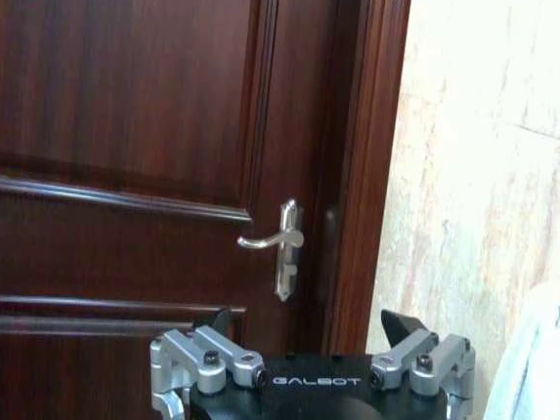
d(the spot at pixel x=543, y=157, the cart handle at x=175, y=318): no cart handle visible
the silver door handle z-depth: 55 centimeters
